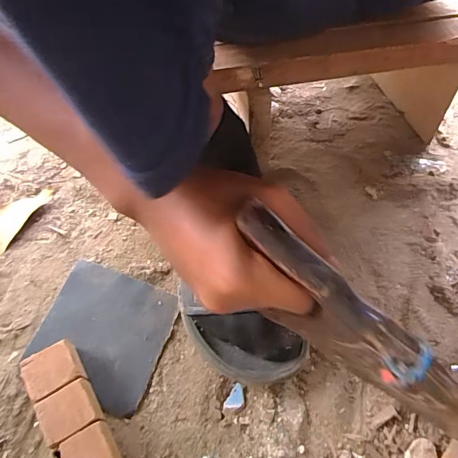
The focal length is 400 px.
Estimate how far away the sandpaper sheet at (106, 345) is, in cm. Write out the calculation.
Edge pixels: (169, 292), (108, 415)
Physical span ~ 12.4 cm
Apparent span = sqrt((169 - 108)**2 + (415 - 292)**2) = 137 px
Distance = focal length * physical span / apparent span = 400 * 12.4 / 137 = 36.2 cm
